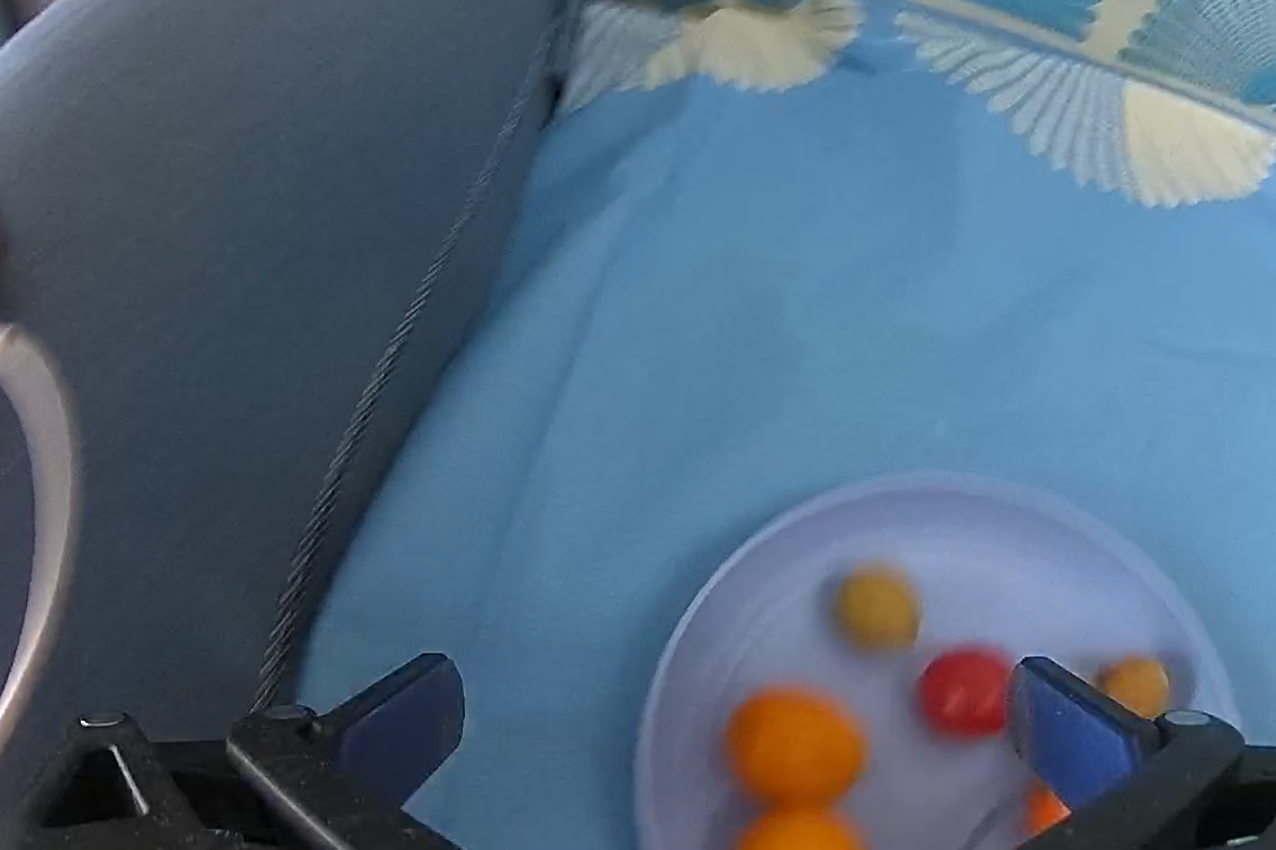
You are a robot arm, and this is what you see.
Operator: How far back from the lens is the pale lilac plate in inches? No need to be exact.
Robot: around 11 in
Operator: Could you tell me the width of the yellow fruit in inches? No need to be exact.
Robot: around 1 in
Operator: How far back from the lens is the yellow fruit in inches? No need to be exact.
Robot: around 10 in
